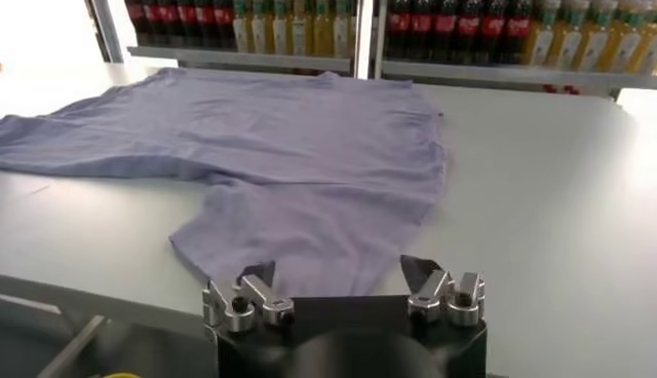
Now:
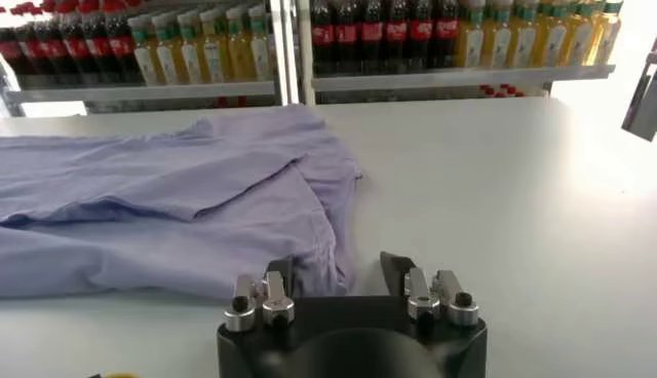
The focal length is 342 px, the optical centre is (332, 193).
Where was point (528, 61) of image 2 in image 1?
[595, 65]
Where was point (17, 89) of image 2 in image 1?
[135, 45]
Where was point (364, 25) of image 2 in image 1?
[439, 16]
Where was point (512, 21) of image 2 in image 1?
[585, 24]
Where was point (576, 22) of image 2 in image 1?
[652, 31]
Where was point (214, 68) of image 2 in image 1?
[298, 42]
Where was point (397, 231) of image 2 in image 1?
[450, 169]
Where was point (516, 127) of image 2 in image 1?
[560, 117]
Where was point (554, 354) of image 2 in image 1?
[542, 240]
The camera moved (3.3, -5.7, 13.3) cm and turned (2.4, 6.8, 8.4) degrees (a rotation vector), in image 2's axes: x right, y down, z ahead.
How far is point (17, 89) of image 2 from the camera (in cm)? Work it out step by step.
Same point in image 1: (135, 45)
Lens distortion: small
With the camera's turn undone = (135, 45) rotated by (-2.4, -6.8, -8.4) degrees = (60, 85)
Parallax in x = 60 - 17 = 43 px
Pixels from centre = 60 - 332 = -272 px
Depth = (focal length × move right - pixels from centre × move ahead) / parallax = (342 × 3.3 - (-272) × 13.3) / 43 = (1128.6 - (-3617.6)) / 43 = 4746.2 / 43 = 110.4 cm
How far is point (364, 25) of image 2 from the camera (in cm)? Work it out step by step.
Same point in image 1: (439, 16)
Lens distortion: small
With the camera's turn undone = (439, 16) rotated by (-2.4, -6.8, -8.4) degrees = (370, 28)
Parallax in x = 370 - 364 = 6 px, too small to triangulate
Depth ≈ 96.6 cm
